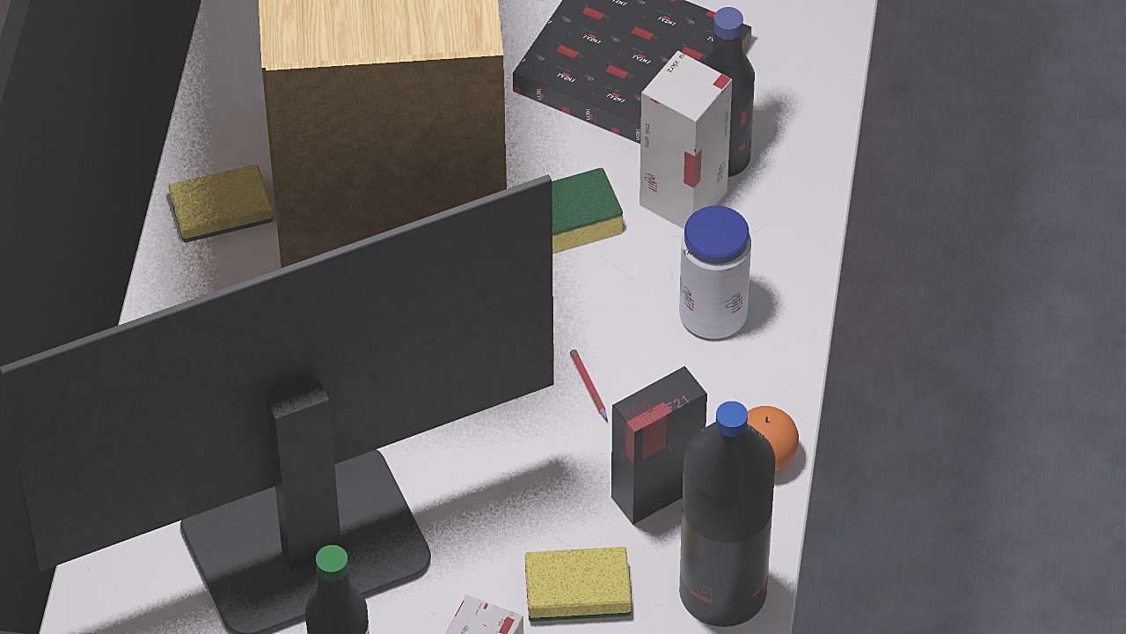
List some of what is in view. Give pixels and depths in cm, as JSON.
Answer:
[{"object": "bottle", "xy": [727, 519], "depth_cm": 410.2}, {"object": "monitor", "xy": [288, 405], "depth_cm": 407.8}]

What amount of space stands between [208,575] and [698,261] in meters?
0.590

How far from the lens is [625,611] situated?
4.259 meters

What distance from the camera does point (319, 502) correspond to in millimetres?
4214

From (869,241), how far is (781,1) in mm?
786

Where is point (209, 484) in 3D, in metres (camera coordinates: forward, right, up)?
(4.159, -0.343, -0.163)

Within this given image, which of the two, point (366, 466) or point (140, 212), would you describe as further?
point (140, 212)

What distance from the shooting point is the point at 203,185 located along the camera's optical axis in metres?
4.553

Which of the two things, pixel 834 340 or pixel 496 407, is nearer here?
pixel 496 407

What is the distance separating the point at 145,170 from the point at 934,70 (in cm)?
106.6

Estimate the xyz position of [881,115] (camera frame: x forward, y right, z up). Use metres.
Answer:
(5.577, 0.415, 0.262)

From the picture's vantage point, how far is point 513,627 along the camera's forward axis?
4199mm

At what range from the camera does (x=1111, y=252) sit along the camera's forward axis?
5.448 m

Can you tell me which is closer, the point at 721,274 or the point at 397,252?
the point at 397,252

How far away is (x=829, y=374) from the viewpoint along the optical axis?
17.516 ft

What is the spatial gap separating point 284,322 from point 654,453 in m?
0.447

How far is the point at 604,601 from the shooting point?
13.930 feet

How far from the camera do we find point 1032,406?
531.0 centimetres
